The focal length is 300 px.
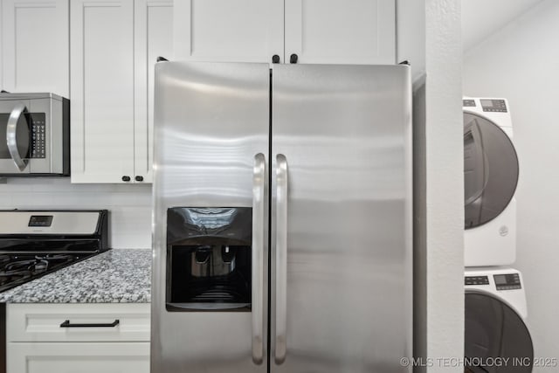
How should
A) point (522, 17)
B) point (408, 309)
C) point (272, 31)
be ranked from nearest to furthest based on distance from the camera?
point (408, 309) → point (272, 31) → point (522, 17)

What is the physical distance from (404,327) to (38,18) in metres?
2.39

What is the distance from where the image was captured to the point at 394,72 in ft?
3.52

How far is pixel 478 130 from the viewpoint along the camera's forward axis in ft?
5.92

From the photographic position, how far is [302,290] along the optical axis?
1061mm

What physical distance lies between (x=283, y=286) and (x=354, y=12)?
1.14 m

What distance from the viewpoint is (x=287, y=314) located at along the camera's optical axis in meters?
1.06

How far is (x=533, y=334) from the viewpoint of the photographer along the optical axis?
6.64ft

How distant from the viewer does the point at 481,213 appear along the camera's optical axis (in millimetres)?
1787

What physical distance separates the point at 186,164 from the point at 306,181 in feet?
1.39

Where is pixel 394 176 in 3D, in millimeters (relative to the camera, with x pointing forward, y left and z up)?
(1062, -402, 34)

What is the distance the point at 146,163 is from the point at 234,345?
3.69 ft

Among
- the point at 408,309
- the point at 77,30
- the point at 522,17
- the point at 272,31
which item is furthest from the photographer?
the point at 522,17

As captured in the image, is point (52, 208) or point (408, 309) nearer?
point (408, 309)

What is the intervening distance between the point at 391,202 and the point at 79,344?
1.33 m

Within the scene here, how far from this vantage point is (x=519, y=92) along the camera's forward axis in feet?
6.85

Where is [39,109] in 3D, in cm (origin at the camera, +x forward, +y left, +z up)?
(164, 129, 41)

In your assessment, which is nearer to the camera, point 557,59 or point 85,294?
point 85,294

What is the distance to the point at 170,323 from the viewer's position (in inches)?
41.6

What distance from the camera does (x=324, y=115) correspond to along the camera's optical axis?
3.54ft

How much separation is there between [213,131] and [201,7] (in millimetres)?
584

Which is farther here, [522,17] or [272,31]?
[522,17]

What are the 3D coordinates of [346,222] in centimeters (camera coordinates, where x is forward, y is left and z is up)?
(107, -23, -13)
